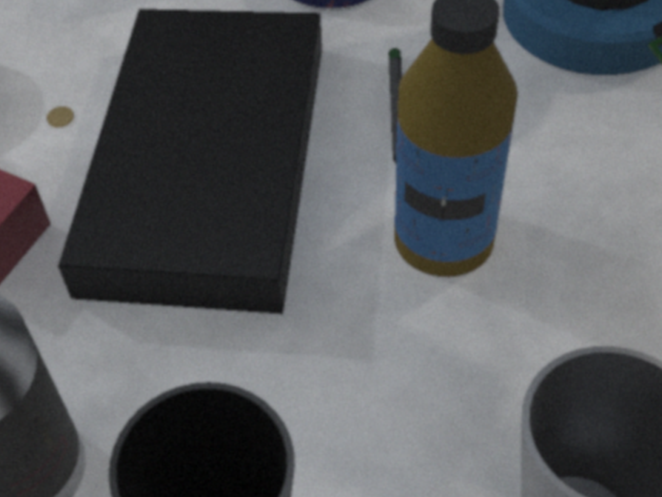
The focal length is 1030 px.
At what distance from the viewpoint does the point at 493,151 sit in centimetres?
50.8

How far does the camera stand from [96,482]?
0.513 metres

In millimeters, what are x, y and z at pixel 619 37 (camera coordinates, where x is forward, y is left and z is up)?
(646, -176, 129)

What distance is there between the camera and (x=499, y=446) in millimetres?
520

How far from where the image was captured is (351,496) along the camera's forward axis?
50.6 cm

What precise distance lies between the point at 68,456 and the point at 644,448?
10.40 inches

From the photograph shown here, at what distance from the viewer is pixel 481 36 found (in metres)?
0.461

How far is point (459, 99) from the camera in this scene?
48.2 centimetres

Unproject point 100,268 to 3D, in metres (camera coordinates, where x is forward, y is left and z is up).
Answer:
(0.552, 0.124, -0.011)

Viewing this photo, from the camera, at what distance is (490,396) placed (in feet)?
1.764

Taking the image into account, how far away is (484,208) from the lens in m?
0.542

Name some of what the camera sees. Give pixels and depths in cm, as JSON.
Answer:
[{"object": "bottle", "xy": [453, 139], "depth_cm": 49.3}, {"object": "cup", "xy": [208, 491], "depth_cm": 48.5}]
